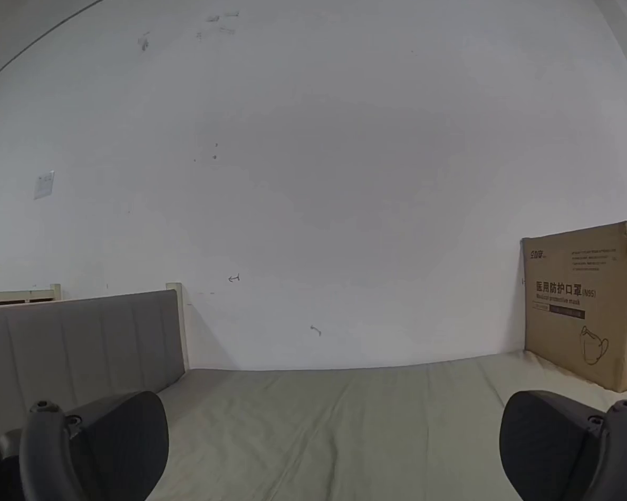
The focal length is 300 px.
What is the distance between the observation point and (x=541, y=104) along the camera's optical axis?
1.12m

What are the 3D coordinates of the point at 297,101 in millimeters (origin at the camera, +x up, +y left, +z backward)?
(682, 79, -1264)

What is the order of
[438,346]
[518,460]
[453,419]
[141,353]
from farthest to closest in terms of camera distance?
1. [438,346]
2. [141,353]
3. [453,419]
4. [518,460]

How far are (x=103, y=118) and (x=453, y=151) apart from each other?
1.91 metres

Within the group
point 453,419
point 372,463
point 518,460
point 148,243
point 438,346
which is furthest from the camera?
point 148,243

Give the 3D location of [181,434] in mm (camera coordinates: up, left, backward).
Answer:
(-471, 349, -634)

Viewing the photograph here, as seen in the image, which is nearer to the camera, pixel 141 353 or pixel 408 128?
pixel 141 353

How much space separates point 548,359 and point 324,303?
0.95 metres

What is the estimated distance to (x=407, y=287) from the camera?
3.827 feet

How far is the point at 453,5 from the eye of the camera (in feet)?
3.97

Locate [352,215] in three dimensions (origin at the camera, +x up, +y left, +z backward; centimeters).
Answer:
(14.4, -15.8, -120.8)

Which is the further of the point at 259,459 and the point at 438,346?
the point at 438,346

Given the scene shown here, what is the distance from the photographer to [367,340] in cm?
116.8

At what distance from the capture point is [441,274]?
45.49 inches

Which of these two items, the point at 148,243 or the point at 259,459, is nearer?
the point at 259,459

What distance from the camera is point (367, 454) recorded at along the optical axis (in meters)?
0.54

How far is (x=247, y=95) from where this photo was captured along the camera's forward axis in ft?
4.25

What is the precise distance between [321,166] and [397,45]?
0.77 m

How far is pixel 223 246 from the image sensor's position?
125.7 cm

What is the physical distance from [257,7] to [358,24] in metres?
0.61

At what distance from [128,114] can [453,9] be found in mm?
1918

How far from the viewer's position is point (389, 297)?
46.14 inches

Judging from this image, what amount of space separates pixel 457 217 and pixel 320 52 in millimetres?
1022
